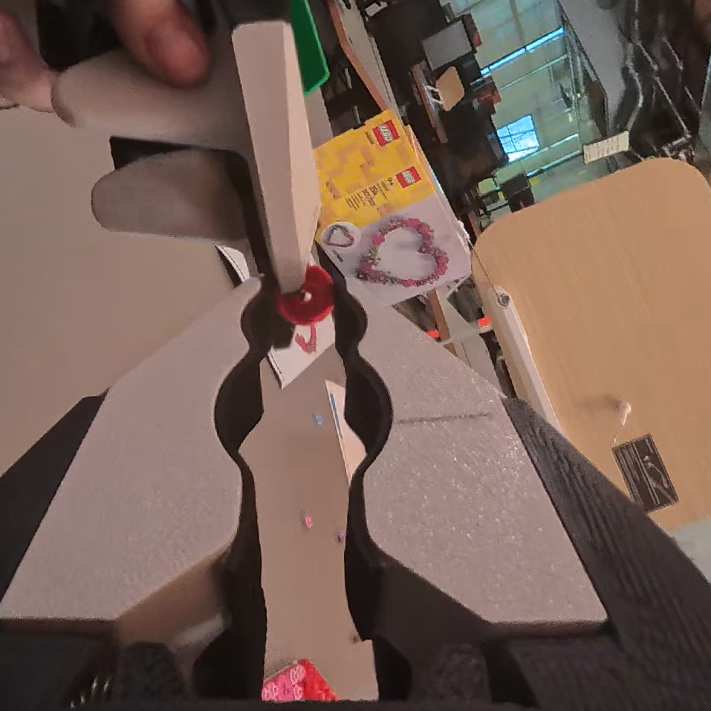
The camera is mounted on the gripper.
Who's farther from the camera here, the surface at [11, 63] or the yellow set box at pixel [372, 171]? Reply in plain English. It would be the yellow set box at pixel [372, 171].
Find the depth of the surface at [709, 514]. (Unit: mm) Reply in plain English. Its depth is about 611 mm.
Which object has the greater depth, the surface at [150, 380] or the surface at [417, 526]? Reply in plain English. The surface at [150, 380], by depth.
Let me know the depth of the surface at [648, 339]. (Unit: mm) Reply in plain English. Maybe 605 mm.
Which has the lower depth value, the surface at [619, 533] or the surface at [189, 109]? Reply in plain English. It's the surface at [619, 533].
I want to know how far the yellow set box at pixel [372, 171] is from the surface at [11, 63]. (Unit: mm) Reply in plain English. Roughly 460 mm.
